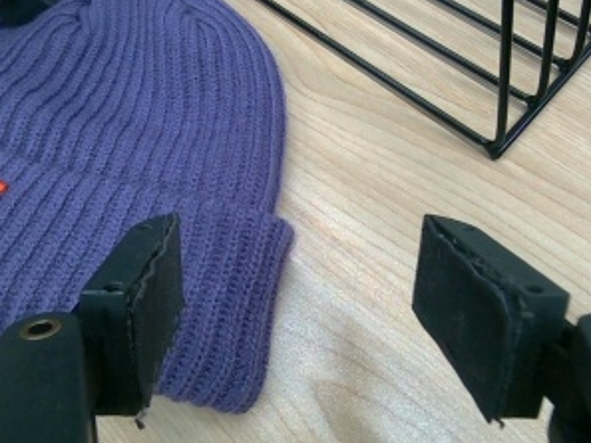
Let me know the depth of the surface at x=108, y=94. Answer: That's 6.6 in.
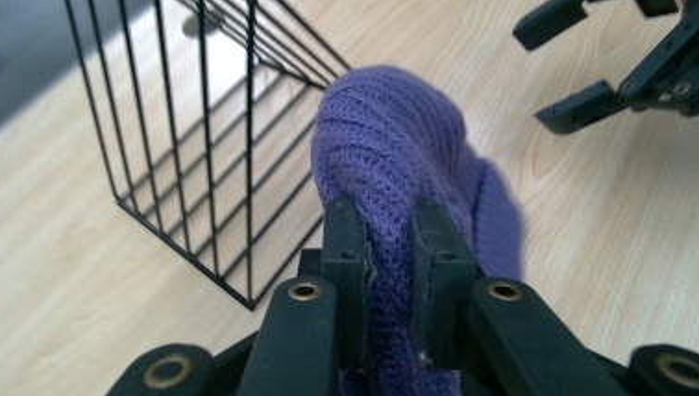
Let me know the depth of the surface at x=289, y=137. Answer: That's 13.6 in.
